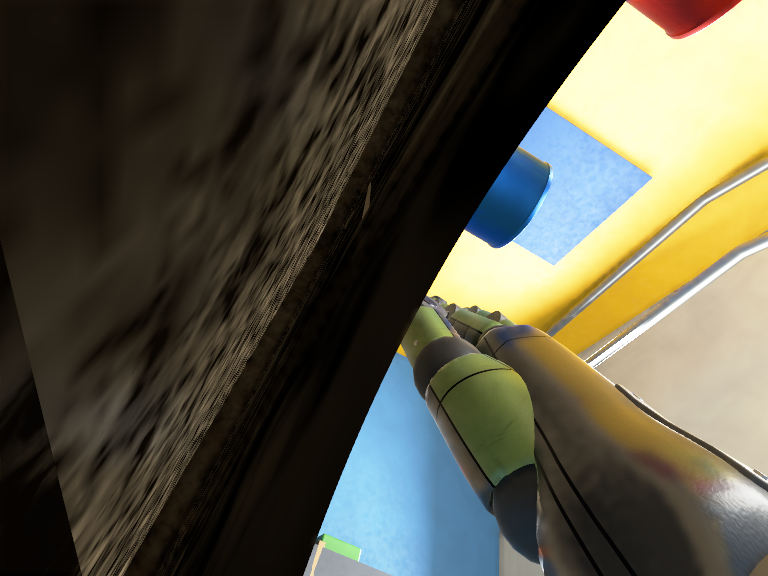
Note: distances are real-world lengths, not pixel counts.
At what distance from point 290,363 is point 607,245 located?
3.51 m

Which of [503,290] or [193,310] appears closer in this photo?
[193,310]

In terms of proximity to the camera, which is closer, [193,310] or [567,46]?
[567,46]

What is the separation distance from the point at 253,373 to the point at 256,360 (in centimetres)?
3.9

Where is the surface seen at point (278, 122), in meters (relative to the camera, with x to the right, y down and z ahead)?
(-0.046, -0.073, 0.183)

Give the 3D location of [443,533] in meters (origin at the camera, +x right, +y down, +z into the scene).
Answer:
(0.500, 2.062, 3.499)

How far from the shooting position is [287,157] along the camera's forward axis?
240 mm

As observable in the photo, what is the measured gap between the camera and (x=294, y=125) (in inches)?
8.48

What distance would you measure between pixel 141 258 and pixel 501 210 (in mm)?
188

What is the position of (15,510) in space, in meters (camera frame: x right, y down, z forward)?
(-0.110, 0.067, 0.125)

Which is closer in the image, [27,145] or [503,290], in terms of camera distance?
[27,145]

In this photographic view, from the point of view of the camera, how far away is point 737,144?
252.8cm

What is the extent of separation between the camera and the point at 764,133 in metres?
2.46

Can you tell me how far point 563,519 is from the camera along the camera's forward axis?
0.238 ft

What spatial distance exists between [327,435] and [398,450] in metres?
4.04

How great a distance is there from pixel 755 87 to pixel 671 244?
107.0 cm

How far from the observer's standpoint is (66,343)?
102mm

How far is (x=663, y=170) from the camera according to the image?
2.71m

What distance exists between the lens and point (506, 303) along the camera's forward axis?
146.75 inches

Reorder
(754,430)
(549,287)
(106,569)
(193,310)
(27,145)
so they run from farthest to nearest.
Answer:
(549,287) > (754,430) > (106,569) > (193,310) > (27,145)

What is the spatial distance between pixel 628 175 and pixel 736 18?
903mm

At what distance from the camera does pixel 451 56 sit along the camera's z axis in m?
0.12

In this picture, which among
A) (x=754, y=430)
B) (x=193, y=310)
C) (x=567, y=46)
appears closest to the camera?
(x=567, y=46)
